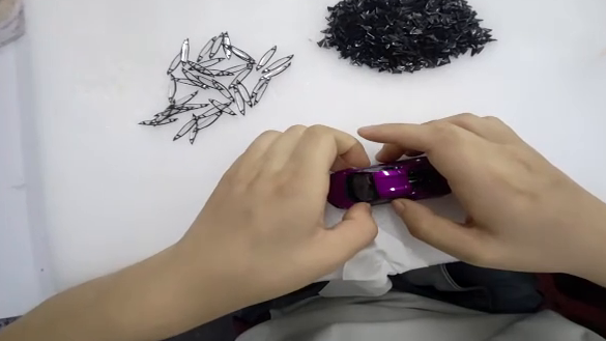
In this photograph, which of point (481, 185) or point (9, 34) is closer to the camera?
point (481, 185)

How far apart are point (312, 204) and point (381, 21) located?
15.8cm

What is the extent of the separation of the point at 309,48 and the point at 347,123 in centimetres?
7.3

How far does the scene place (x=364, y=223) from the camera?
6.62 inches

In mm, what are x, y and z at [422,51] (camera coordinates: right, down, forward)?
(76, -99, 194)

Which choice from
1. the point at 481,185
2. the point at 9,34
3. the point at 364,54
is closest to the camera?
the point at 481,185

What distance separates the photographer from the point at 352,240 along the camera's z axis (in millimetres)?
161

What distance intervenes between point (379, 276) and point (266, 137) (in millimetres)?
122

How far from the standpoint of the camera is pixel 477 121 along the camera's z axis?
0.166 metres

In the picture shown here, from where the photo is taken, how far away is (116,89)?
21.9 centimetres

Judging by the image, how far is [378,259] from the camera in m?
0.196

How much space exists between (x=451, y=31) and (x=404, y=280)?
28.3 centimetres

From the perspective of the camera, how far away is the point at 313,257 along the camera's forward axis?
14.9cm

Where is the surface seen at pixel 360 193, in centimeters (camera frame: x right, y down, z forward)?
(3.4, 1.7, 19.0)

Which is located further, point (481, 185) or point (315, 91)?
point (315, 91)

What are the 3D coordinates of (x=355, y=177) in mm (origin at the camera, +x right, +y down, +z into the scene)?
(31, 4, 191)

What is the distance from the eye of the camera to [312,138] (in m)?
0.153

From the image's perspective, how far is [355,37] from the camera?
0.198 m

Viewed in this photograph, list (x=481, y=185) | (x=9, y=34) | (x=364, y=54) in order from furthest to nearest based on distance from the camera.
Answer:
(x=9, y=34) > (x=364, y=54) > (x=481, y=185)

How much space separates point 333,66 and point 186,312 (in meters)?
0.190

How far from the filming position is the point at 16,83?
10.12 inches

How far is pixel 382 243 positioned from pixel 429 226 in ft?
0.139

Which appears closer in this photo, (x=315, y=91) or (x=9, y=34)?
(x=315, y=91)
